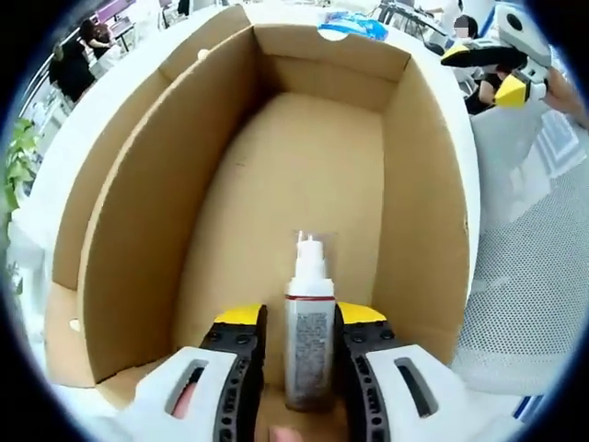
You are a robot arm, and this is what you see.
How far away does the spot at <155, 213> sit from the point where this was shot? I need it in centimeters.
9.5 centimeters

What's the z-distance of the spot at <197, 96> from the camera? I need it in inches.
4.0 inches

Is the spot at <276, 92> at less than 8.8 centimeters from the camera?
Nope

